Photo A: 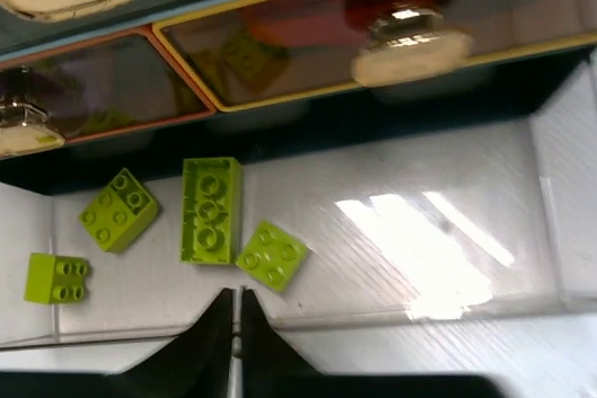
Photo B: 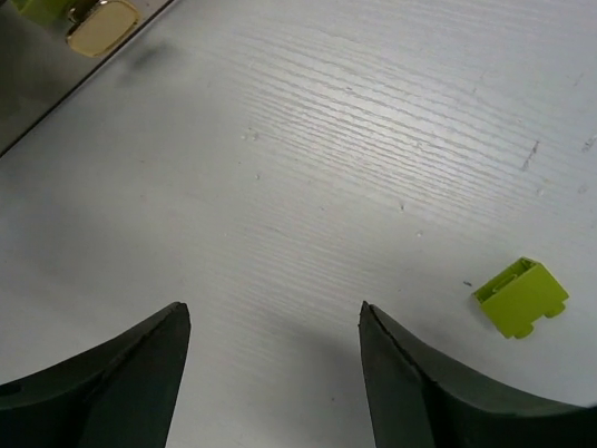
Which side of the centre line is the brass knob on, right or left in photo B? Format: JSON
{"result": "left"}
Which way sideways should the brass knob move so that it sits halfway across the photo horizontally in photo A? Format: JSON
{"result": "left"}
